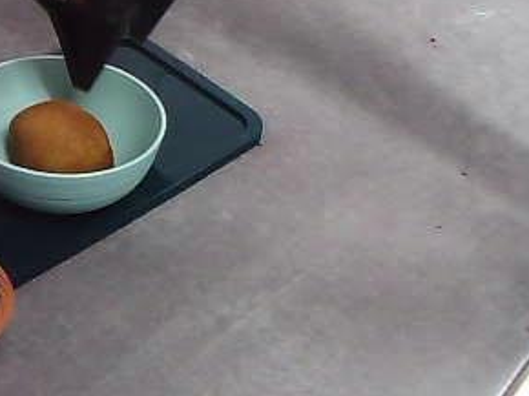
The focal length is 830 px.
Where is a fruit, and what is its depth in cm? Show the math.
Pixel: (61, 137)
Endpoints: (10, 135), (106, 135)
Size in pixels = 106 - 10 = 96 px
True size ≈ 5.7 cm
Depth = focal length * true size / size in pixels = 830 * 5.7 / 96 = 49.3 cm
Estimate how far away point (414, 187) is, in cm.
64.1
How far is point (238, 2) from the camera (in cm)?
77.2
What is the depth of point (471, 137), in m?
0.708
